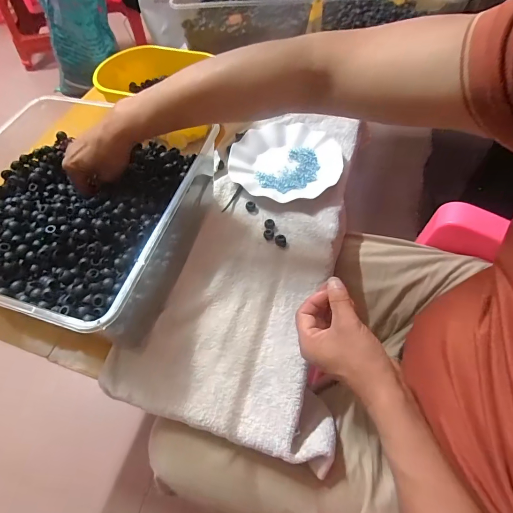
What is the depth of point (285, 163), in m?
0.573
